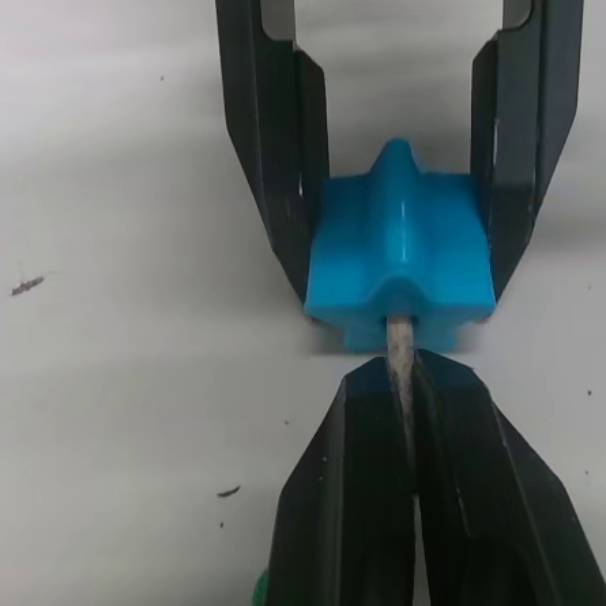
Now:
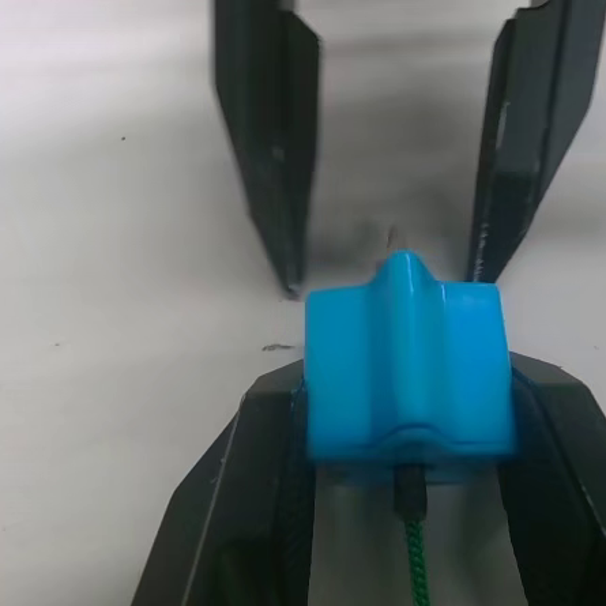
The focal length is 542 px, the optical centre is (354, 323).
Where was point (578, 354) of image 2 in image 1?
[595, 290]
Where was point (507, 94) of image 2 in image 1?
moved
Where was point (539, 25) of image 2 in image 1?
moved
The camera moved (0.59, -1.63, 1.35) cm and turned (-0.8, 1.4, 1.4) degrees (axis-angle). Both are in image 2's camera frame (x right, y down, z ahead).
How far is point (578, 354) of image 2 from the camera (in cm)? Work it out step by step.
Match in image 1: (595, 290)
Lens distortion: small
Corrected for the turn = (595, 290) rotated by (0.8, -1.4, -1.4) degrees = (579, 277)
Parallax in y = 277 − 354 = -77 px
Pixels from centre = 277 − 323 = -46 px
Depth = (focal length × move down − pixels from centre × move ahead) / parallax = (542 × (-1.63) − (-46) × 1.35) / (-77) = (-883.46 − (-62.1)) / (-77) = -821.36 / (-77) = 10.7 cm
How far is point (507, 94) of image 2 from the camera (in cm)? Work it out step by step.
Match in image 1: it moved, so can't triangulate
Depth ≈ 9.2 cm
